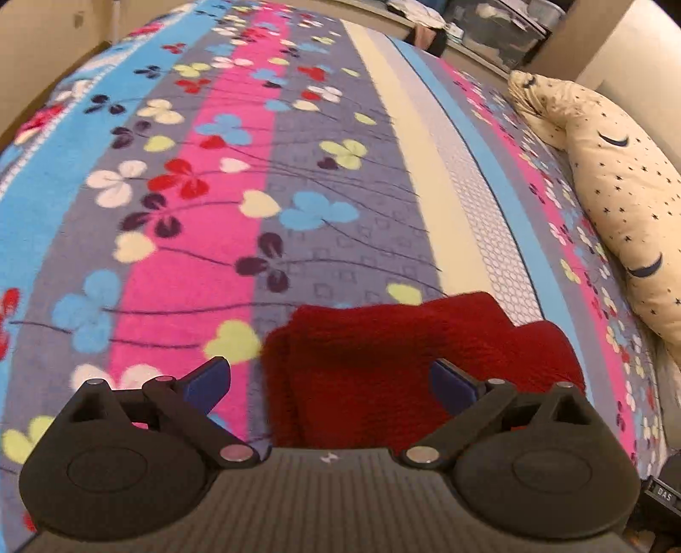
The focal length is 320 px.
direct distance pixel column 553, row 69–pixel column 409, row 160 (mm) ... 1876
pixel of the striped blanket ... column 264, row 179
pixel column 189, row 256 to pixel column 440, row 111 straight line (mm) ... 673
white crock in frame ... N
